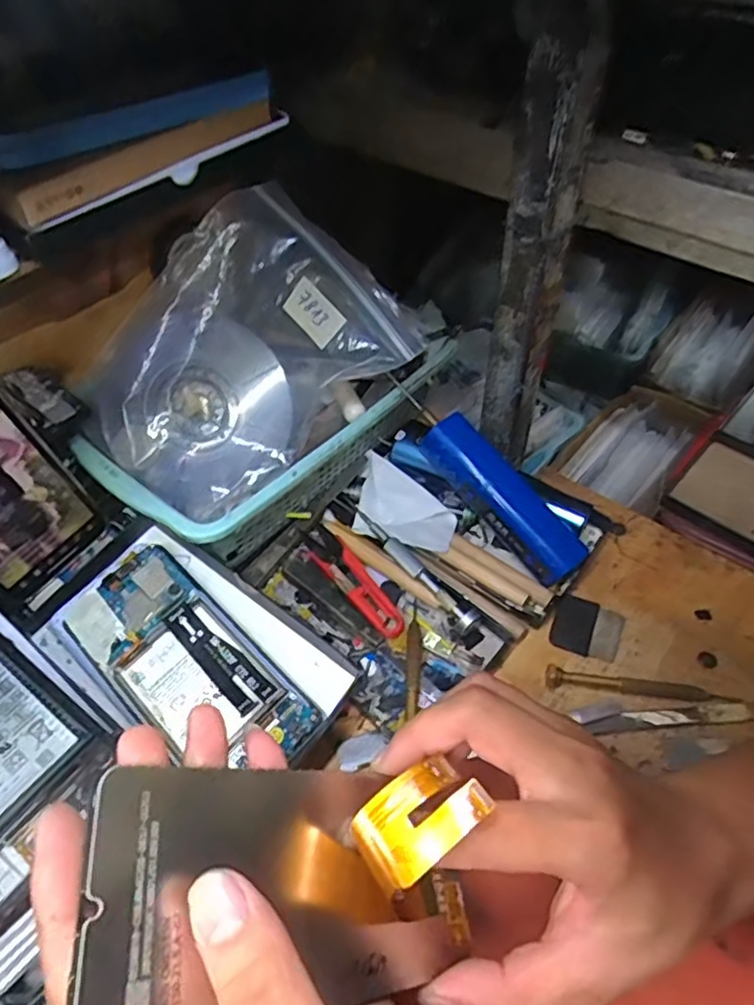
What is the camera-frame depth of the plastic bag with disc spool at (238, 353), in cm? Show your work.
Edges: (114, 461), (346, 250)
True size across the line of sight ≈ 20.3 cm
Size in pixels = √((346 − 114)² + (461 − 250)²) = 314 px
Focal length ≈ 630 px
Distance from the camera = focal length × true size / size in pixels = 630 × 20.3 / 314 = 40.7 cm
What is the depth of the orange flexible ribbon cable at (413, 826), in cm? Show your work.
Edges: (373, 876), (476, 779)
True size across the line of sight ≈ 5.0 cm
Size in pixels = √((476 − 373)² + (876 − 779)²) = 141 px
Distance from the camera = focal length × true size / size in pixels = 630 × 5.0 / 141 = 22.3 cm
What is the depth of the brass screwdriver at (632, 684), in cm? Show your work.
Edges: (545, 682), (741, 700)
True size across the line of sight ≈ 12.2 cm
Size in pixels = √((741 − 545)² + (700 − 682)²) = 197 px
Distance from the camera = focal length × true size / size in pixels = 630 × 12.2 / 197 = 39.0 cm
